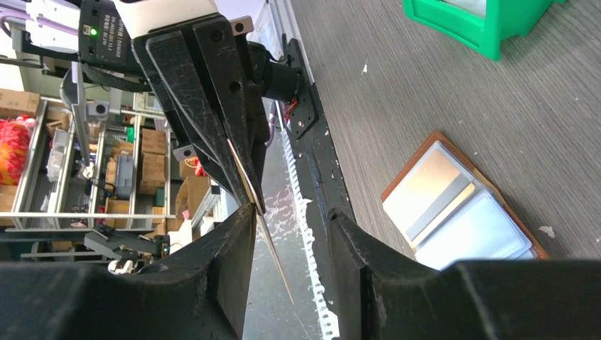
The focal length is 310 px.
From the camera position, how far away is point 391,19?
377mm

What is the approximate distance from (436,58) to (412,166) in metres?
0.12

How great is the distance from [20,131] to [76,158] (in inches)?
23.04

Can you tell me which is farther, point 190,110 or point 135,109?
point 135,109

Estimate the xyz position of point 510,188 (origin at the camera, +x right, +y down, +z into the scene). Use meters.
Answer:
(0.175, 0.012, 0.248)

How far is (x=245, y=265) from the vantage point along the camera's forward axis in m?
0.11

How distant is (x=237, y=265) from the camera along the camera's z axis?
0.322ft

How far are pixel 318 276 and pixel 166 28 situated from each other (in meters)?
0.38

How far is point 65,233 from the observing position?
3.54 metres

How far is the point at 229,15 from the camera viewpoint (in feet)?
2.41

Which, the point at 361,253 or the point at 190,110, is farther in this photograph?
the point at 190,110

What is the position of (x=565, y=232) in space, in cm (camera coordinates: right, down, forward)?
(19.1, 4.2, 21.6)

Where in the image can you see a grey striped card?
[425,191]

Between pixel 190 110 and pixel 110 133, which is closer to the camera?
pixel 190 110

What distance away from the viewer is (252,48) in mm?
468

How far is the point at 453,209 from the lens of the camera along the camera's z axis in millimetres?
276

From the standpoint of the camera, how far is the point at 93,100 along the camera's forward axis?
0.86 metres

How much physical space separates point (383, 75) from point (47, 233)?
437.6 centimetres
